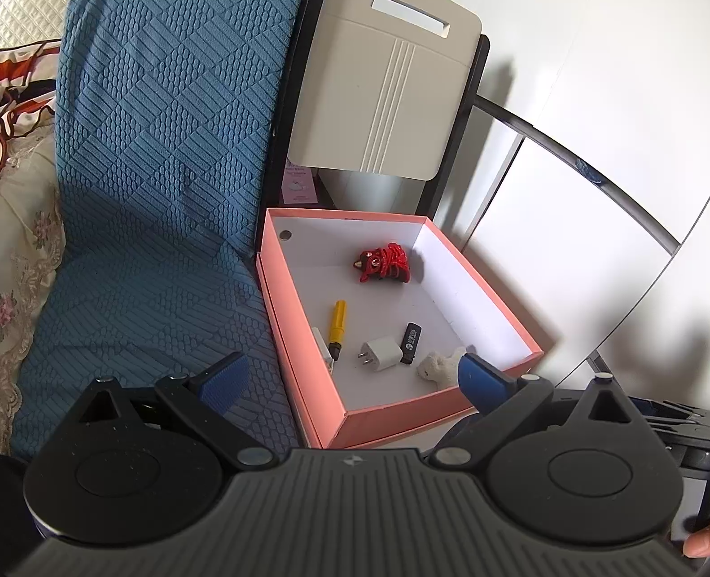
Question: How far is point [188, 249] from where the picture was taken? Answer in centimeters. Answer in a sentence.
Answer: Point [188, 249] lies at roughly 52.3cm from the camera.

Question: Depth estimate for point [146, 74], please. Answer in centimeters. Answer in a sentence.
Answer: The camera is separated from point [146, 74] by 33.0cm.

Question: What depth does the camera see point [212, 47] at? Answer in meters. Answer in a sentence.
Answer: Relative to the camera, point [212, 47] sits at a depth of 0.343m.

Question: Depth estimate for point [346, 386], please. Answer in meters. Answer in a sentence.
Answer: Point [346, 386] has a depth from the camera of 0.435m.

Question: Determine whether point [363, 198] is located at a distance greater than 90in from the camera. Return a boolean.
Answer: False

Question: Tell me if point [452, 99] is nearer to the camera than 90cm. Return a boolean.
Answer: True

